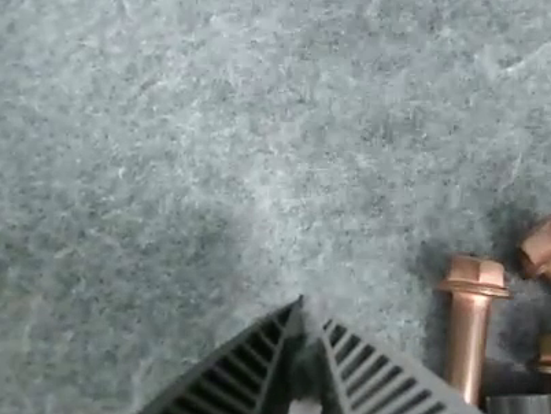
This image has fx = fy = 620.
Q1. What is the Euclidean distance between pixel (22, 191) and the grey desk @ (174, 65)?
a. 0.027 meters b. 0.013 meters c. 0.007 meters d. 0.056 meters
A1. d

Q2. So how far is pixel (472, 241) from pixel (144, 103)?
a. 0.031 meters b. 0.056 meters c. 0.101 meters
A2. c

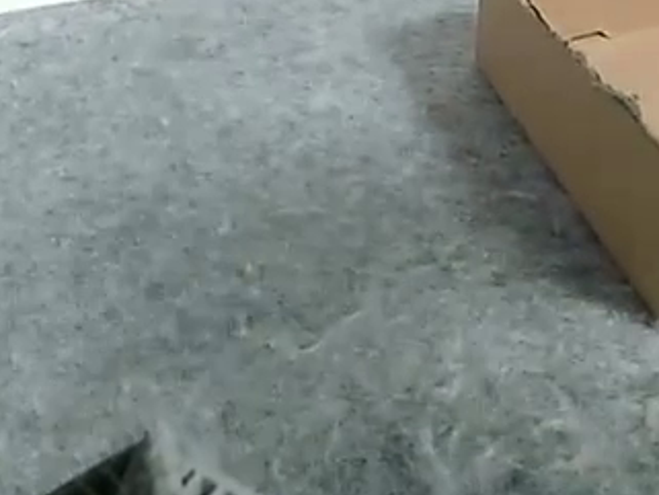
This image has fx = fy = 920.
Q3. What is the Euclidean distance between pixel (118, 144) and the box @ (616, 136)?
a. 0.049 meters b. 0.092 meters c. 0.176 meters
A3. c

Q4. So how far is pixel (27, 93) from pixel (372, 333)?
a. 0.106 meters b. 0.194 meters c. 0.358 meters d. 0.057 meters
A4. b

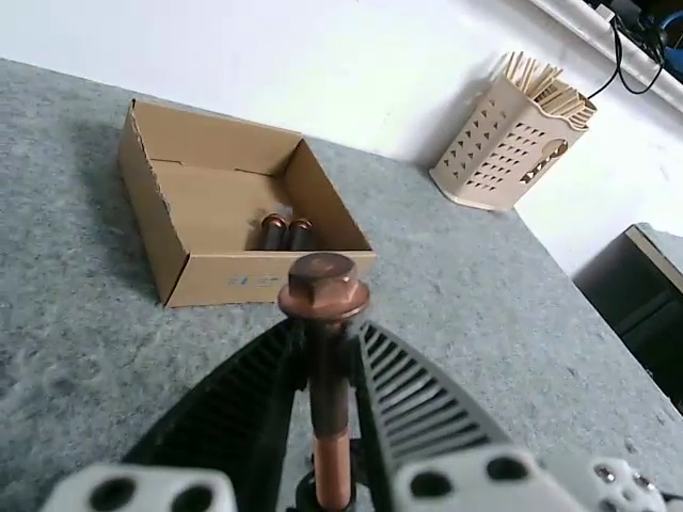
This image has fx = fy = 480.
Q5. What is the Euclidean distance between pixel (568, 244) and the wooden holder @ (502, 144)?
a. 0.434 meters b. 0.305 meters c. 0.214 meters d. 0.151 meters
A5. a

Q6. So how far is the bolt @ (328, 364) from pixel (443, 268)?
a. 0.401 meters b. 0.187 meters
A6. a

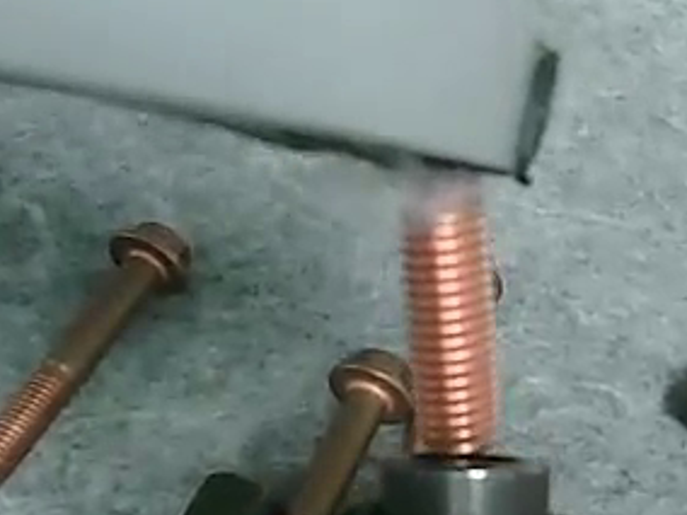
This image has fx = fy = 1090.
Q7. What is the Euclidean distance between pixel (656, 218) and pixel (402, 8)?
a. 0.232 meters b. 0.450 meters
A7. a

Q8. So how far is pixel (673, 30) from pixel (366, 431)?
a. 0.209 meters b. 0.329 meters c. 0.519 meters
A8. a

